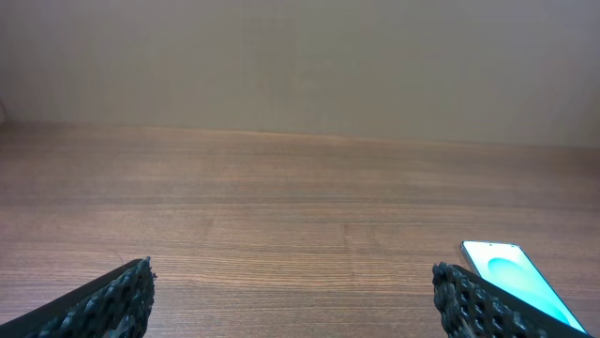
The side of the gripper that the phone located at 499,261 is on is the right.
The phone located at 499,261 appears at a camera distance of thirty-four centimetres.
